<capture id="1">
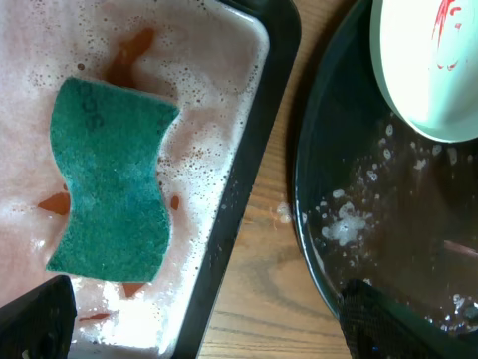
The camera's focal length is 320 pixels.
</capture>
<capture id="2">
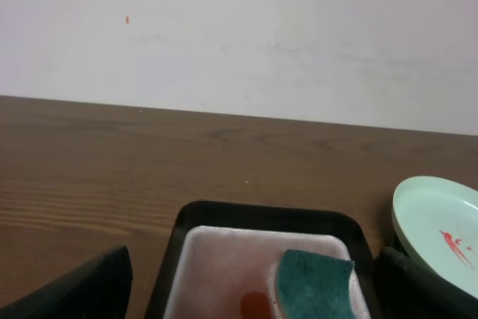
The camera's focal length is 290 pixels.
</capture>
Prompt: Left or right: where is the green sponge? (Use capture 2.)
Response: Right

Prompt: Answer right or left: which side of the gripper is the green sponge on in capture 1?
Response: Left

